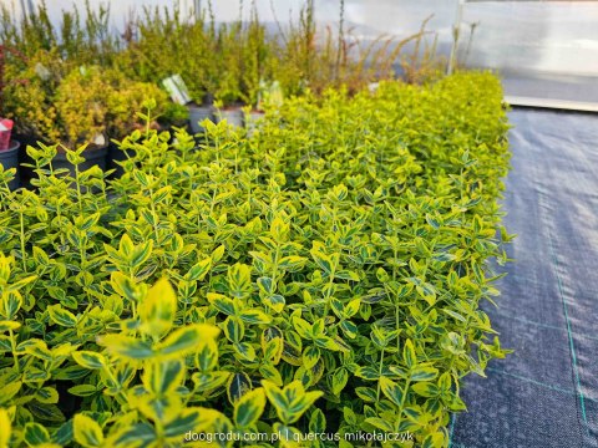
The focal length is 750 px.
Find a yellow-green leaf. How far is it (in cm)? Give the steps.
Location: (186, 340)
Opposite edges: (157, 352), (217, 327)
Span in pixels = √((217 − 157)² + (352 − 327)²) = 65 px
Actual span ≈ 2.8 cm
Depth = focal length × actual span ÷ span in pixels = 750 × 2.8 ÷ 65 = 32.3 cm
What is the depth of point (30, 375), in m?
0.446
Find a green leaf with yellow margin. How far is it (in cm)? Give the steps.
Location: (158, 309)
Opposite edges: (152, 336), (166, 279)
Span in pixels = √((166 − 152)² + (336 − 279)²) = 59 px
Actual span ≈ 2.6 cm
Depth = focal length × actual span ÷ span in pixels = 750 × 2.6 ÷ 59 = 33.1 cm
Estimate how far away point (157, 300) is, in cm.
33.0
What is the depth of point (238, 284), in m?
0.481
